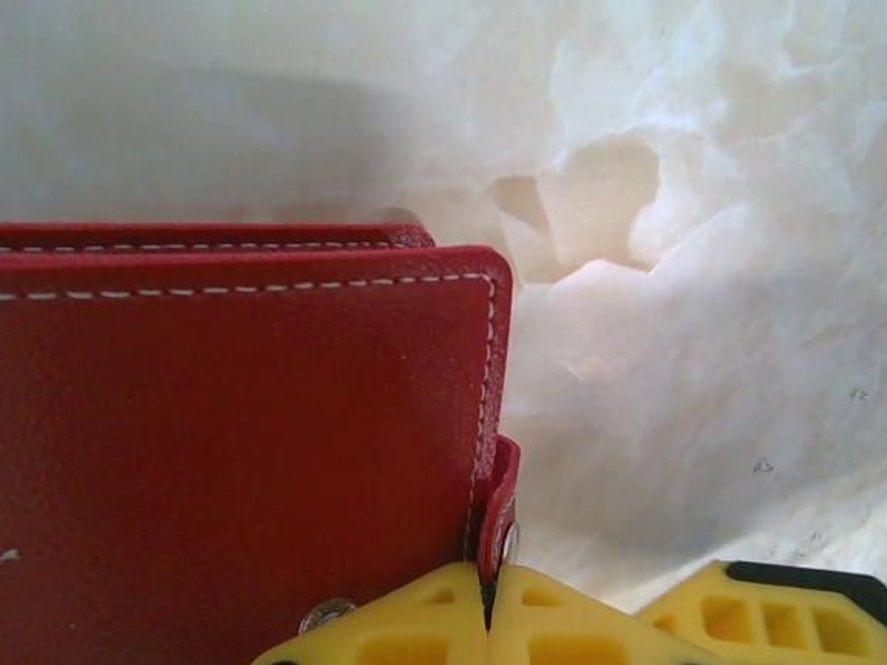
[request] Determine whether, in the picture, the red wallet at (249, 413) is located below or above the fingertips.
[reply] above
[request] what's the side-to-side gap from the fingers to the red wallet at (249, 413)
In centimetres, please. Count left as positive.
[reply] +2.7
